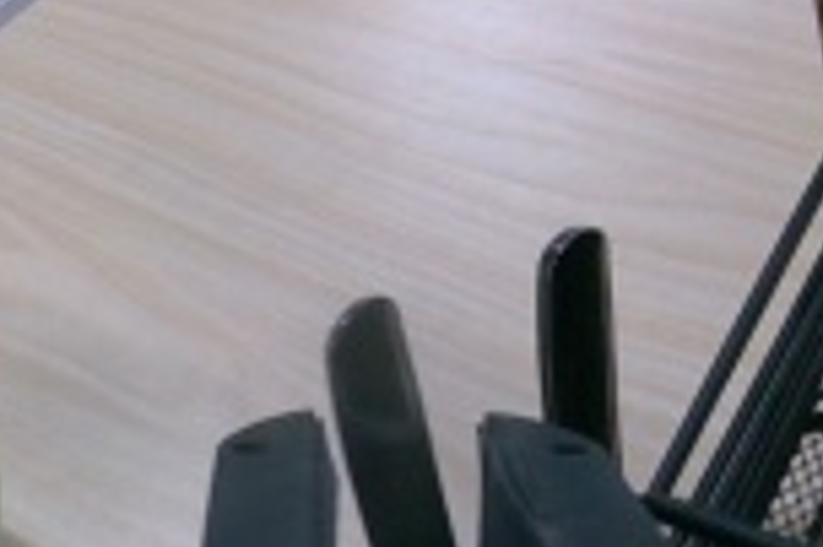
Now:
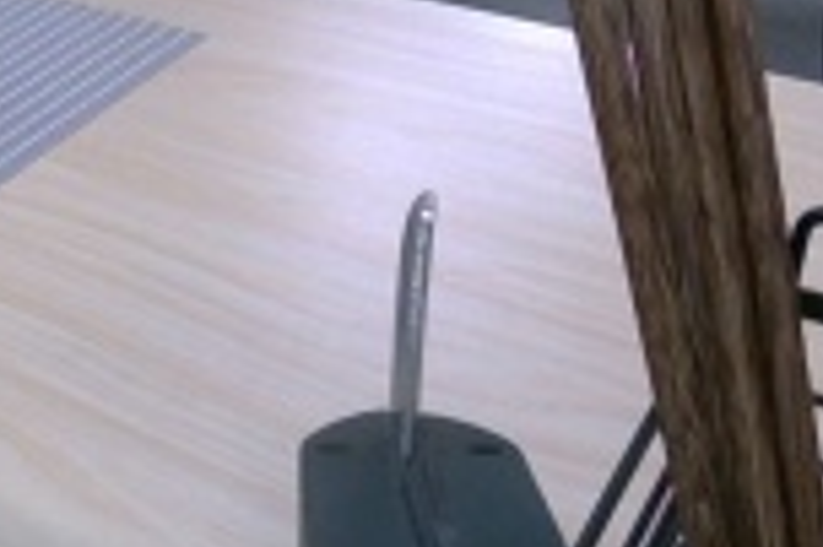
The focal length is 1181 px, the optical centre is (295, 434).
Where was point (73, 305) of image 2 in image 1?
[137, 110]
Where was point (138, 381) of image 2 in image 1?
[209, 187]
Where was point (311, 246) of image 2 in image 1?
[393, 39]
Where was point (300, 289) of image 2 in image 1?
[382, 85]
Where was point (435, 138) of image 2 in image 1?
out of view
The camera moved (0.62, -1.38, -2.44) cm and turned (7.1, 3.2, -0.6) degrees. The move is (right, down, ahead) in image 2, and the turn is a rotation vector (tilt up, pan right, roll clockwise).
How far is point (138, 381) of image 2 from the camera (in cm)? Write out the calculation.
Match in image 1: (209, 187)
Lens distortion: small
Without the rotation = (209, 187) rotated by (-7.1, -3.2, 0.6) degrees = (146, 335)
Disparity in y = 335 - 381 = -46 px
Pixels from centre = 335 - 434 = -99 px
Depth = (focal length × move down - pixels from centre × move ahead) / disparity = (1181 × (-1.38) - (-99) × (-2.44)) / (-46) = (-1629.78 - 241.56) / (-46) = -1871.34 / (-46) = 40.7 cm
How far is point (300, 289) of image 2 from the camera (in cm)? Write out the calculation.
Match in image 1: (382, 85)
Lens distortion: small
Without the rotation = (382, 85) rotated by (-7.1, -3.2, 0.6) degrees = (317, 241)
Disparity in y = 241 - 289 = -48 px
Pixels from centre = 241 - 434 = -193 px
Depth = (focal length × move down - pixels from centre × move ahead) / disparity = (1181 × (-1.38) - (-193) × (-2.44)) / (-48) = (-1629.78 - 470.92) / (-48) = -2100.7 / (-48) = 43.8 cm
